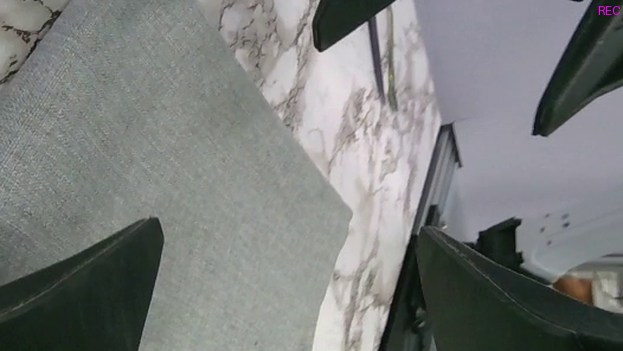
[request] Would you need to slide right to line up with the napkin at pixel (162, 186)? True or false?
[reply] False.
